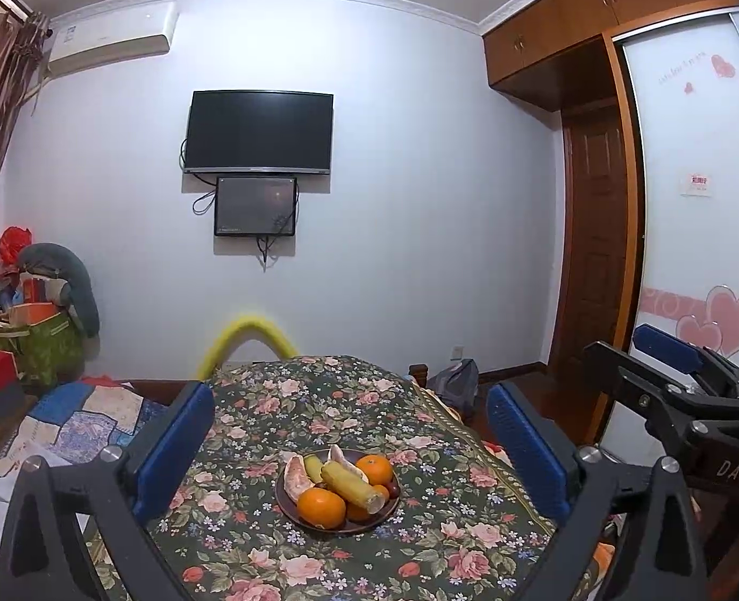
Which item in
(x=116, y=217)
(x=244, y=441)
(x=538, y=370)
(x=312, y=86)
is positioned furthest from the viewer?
(x=538, y=370)

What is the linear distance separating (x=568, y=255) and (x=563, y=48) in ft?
4.692

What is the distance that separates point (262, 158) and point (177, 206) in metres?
0.497

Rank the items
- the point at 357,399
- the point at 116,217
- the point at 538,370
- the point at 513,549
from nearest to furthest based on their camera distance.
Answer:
the point at 513,549 → the point at 357,399 → the point at 116,217 → the point at 538,370

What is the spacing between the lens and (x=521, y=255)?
211.9cm

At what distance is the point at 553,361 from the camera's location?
2240mm

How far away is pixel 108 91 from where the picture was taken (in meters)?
1.105

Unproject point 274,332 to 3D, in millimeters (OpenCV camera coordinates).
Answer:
(-490, 165, 1653)

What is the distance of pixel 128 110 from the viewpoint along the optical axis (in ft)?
3.881

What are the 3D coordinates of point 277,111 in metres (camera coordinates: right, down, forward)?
(-0.445, -0.932, 1.393)

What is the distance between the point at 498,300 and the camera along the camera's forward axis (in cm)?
212.4

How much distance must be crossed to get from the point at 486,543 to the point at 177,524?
0.435 metres

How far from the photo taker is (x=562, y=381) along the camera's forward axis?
2.136 meters

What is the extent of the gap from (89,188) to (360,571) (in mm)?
1942

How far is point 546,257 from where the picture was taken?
7.241 feet

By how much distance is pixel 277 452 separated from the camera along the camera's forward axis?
1.964 feet

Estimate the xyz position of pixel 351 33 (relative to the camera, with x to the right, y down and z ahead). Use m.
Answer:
(-0.081, -1.554, 1.464)

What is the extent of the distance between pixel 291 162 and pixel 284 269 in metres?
0.540

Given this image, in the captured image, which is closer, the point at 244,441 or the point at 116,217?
the point at 244,441

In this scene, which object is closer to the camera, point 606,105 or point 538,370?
point 606,105

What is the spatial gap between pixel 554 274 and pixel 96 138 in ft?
10.256

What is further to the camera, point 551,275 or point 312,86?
point 551,275

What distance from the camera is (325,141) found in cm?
150.5
